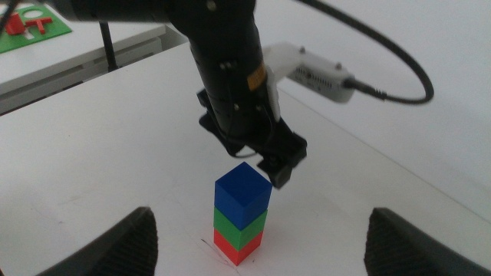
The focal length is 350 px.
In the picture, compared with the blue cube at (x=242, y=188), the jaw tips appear lower.
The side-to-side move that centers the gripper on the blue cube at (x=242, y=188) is 9 mm to the left.
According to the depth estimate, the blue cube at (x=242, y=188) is 392 mm from the camera.
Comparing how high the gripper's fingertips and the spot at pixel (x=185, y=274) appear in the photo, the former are higher.
